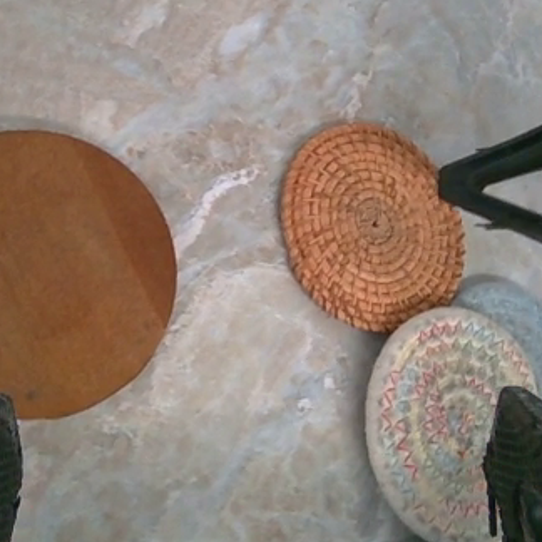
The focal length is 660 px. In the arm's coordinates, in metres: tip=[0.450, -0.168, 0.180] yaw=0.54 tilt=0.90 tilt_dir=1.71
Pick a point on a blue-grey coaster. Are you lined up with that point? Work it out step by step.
Blue-grey coaster: at (499, 298)
Going straight down, the gripper lands at: (53, 422)
Offset right in the image: about 0.224 m
Offset up in the image: about 0.061 m
Image right, in the arm's axes = (cos(yaw), sin(yaw)) = (cos(0.54), sin(0.54)) = (0.858, 0.514)
Image up, in the arm's axes = (-sin(yaw), cos(yaw)) = (-0.514, 0.858)
Move = offset right * image right + offset up * image up = 0.224 * (0.858, 0.514) + 0.061 * (-0.514, 0.858) = (0.161, 0.167) m
Target = tip + move = (0.450, -0.168) + (0.161, 0.167) = (0.611, -0.001) m
Distance to move = sqrt(0.161^2 + 0.167^2) = 0.232 m
Lined up (within 0.02 m)? 0.232 >= 0.02, so no
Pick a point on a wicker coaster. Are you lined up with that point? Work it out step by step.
Wicker coaster: at (372, 235)
Going straight down, the gripper lands at: (53, 422)
Offset right in the image: about 0.145 m
Offset up in the image: about 0.087 m
Image right, in the arm's axes = (cos(yaw), sin(yaw)) = (cos(0.54), sin(0.54)) = (0.858, 0.514)
Image up, in the arm's axes = (-sin(yaw), cos(yaw)) = (-0.514, 0.858)
Move = offset right * image right + offset up * image up = 0.145 * (0.858, 0.514) + 0.087 * (-0.514, 0.858) = (0.080, 0.149) m
Target = tip + move = (0.450, -0.168) + (0.080, 0.149) = (0.530, -0.019) m
Distance to move = sqrt(0.080^2 + 0.149^2) = 0.169 m
Lined up (within 0.02 m)? 0.169 >= 0.02, so no
